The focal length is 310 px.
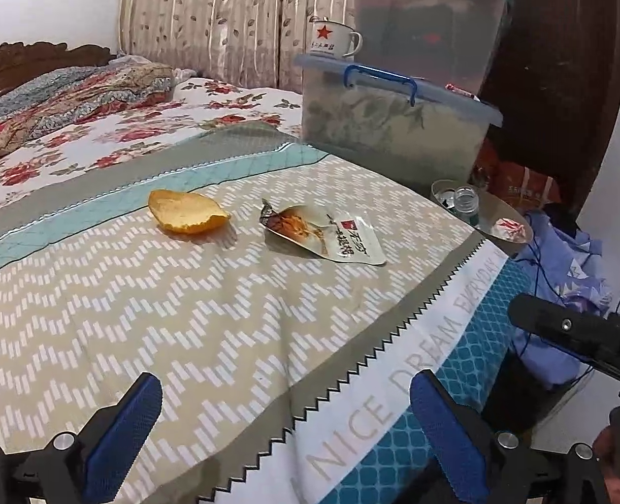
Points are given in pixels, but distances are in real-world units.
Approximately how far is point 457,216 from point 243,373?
0.407m

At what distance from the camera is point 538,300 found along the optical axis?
132mm

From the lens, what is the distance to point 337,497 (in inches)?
4.90

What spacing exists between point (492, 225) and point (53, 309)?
69.6 centimetres

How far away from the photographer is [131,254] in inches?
9.92

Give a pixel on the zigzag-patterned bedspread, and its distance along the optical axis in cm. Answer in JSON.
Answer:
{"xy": [103, 316], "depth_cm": 19.0}

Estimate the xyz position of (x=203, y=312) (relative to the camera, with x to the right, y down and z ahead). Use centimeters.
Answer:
(-7.6, 4.3, 21.2)

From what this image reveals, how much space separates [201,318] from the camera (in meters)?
0.207

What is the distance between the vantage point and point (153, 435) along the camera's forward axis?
5.20 inches

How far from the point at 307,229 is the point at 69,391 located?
0.247m

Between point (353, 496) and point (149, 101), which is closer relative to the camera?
point (353, 496)

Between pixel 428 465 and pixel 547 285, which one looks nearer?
pixel 428 465

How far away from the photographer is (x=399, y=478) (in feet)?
0.448

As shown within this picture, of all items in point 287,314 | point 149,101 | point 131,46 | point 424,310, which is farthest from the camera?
point 131,46

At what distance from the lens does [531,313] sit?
0.432ft

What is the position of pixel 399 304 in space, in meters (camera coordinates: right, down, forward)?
(0.077, 0.043, 0.256)

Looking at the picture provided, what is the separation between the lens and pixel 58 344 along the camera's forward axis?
160 mm

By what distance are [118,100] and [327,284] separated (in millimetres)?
1487
